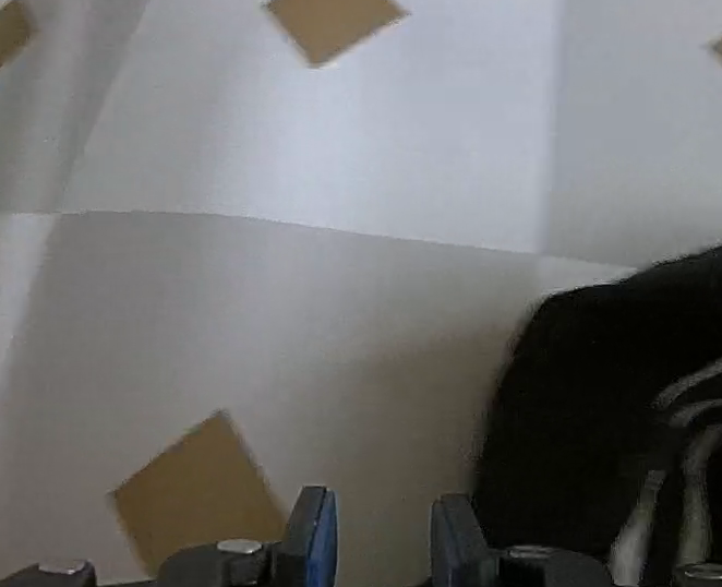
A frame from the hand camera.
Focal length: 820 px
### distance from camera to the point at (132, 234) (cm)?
26.3 centimeters

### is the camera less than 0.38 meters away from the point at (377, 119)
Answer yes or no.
yes

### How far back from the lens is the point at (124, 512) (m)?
0.220 meters

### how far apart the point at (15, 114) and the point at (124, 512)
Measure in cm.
17.9 centimeters

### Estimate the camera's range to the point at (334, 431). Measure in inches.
8.8 inches

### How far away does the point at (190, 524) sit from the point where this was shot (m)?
0.216 meters

